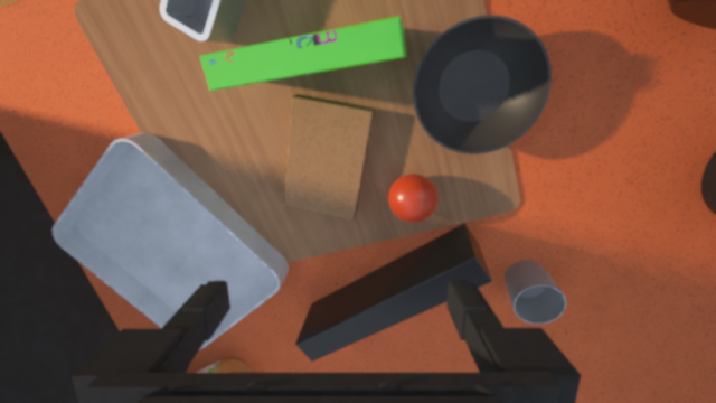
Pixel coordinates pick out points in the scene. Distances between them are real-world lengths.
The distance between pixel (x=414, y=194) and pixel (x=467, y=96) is 8cm.
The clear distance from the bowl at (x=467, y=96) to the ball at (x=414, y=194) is 3cm.
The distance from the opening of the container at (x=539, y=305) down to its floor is 3cm.
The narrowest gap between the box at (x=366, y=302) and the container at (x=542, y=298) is 4cm.
